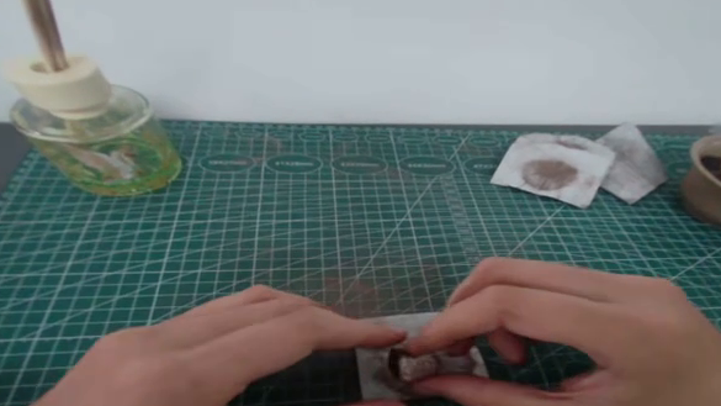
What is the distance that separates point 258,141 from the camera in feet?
1.094

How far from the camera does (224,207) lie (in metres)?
0.268

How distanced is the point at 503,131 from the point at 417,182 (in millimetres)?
123

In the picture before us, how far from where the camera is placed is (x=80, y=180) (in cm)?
26.0

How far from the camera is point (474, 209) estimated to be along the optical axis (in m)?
0.279

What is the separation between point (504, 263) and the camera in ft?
0.448

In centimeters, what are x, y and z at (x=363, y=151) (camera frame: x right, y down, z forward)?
(0.3, -4.9, 33.2)

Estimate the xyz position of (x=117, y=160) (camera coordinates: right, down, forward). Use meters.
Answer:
(-0.140, -0.029, 0.252)

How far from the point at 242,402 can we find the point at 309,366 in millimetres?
37

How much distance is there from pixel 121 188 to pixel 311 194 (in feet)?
0.385

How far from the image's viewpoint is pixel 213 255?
23.1cm

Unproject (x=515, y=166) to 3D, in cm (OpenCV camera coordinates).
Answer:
(11.5, -3.4, 30.6)

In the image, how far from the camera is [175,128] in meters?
0.340

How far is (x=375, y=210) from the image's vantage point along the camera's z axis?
274 mm

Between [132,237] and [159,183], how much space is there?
0.057 meters

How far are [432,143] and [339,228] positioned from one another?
14.2 centimetres

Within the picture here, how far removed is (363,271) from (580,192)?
18.2cm

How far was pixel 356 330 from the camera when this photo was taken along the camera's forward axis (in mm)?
128
